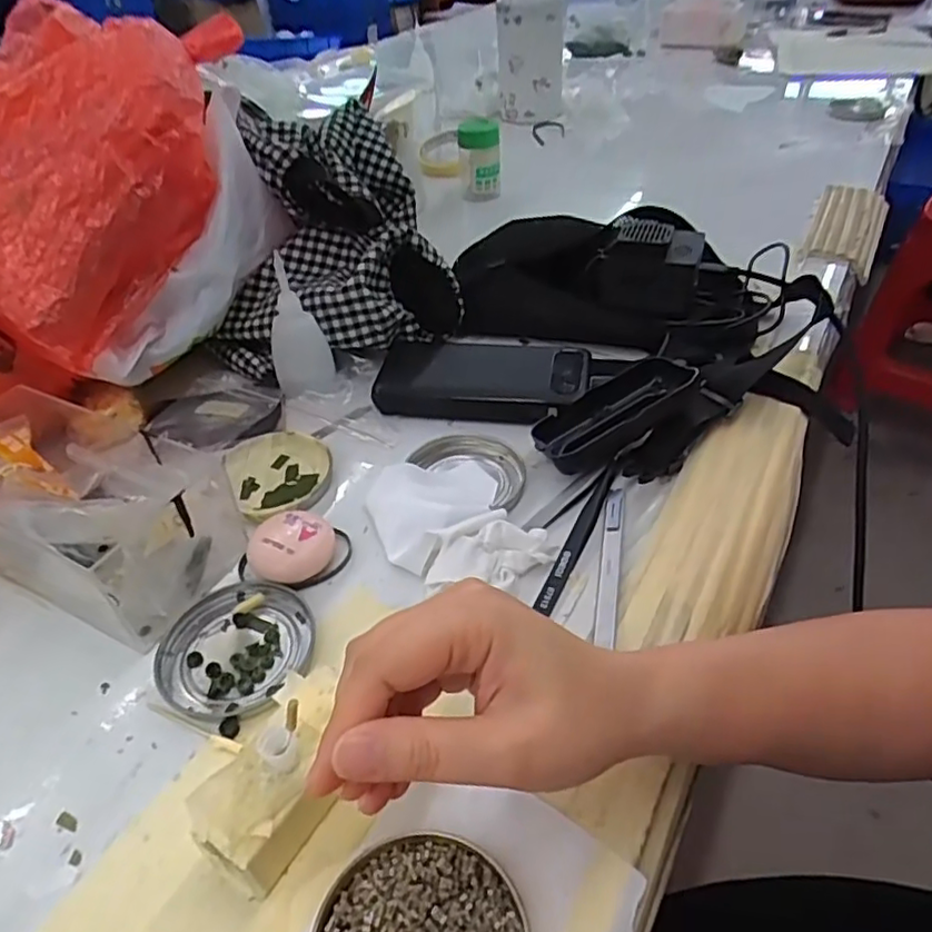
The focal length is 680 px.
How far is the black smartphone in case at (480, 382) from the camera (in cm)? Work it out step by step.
Endpoints: (375, 378), (587, 386)
Actual size ≈ 16.1 cm
Size in the image = √((587 − 375)² + (386 − 378)²) = 212 px
Depth = focal length × actual size ÷ size in the image = 680 × 16.1 ÷ 212 = 51.6 cm
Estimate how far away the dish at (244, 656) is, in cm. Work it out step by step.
Endpoints: (174, 715), (298, 594)
Actual size ≈ 9.1 cm
Size in the image = √((298 − 174)² + (715 − 594)²) = 173 px
Depth = focal length × actual size ÷ size in the image = 680 × 9.1 ÷ 173 = 35.8 cm
